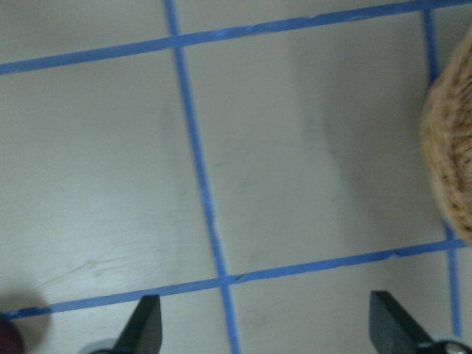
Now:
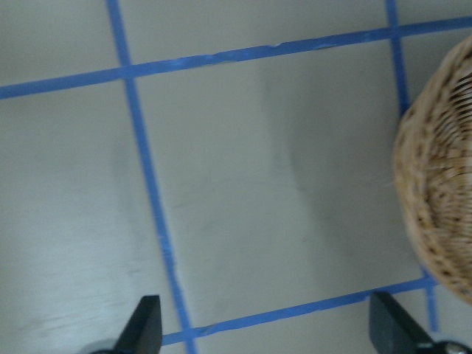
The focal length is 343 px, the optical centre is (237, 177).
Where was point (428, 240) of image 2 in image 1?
[451, 196]
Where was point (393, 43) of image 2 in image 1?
[424, 15]
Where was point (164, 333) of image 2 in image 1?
[203, 279]
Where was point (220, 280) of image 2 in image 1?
[253, 233]
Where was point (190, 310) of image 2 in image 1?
[226, 260]
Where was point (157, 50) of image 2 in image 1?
[203, 21]
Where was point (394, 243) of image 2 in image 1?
[418, 206]
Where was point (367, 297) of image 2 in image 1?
[391, 256]
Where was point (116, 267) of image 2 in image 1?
[162, 217]
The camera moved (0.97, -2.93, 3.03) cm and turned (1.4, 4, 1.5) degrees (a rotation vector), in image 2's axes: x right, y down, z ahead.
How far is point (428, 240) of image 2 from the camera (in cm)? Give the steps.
In image 1: (451, 196)
Lens distortion: small
Corrected for the turn = (451, 196) rotated by (-1.4, -4, -1.5) degrees = (420, 198)
Shift in y = 198 - 240 = -42 px
Pixels from centre = 198 - 177 = 21 px
Depth = (focal length × move down - pixels from centre × move ahead) / shift = (343 × (-2.93) - 21 × 3.03) / (-42) = (-1004.99 - 63.63) / (-42) = -1068.62 / (-42) = 25.4 cm
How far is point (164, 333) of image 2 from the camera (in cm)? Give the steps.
In image 1: (203, 279)
Lens distortion: small
Corrected for the turn = (203, 279) rotated by (-1.4, -4, -1.5) degrees = (181, 290)
Shift in y = 290 - 333 = -43 px
Pixels from centre = 290 - 177 = 113 px
Depth = (focal length × move down - pixels from centre × move ahead) / shift = (343 × (-2.93) - 113 × 3.03) / (-43) = (-1004.99 - 342.39) / (-43) = -1347.38 / (-43) = 31.3 cm
